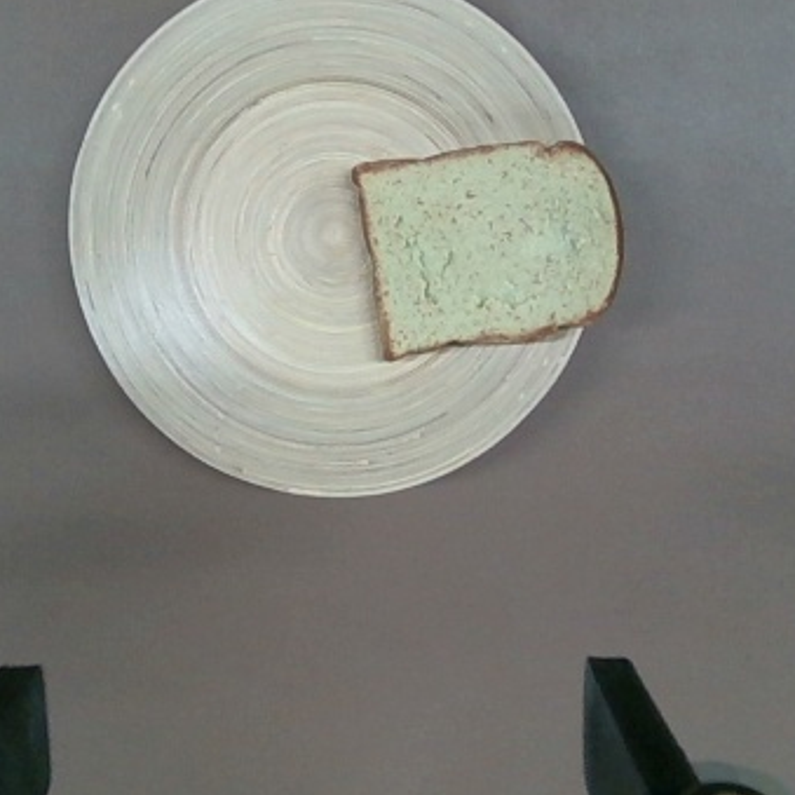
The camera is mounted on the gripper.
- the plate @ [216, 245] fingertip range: 41 centimetres
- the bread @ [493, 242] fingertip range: 37 centimetres
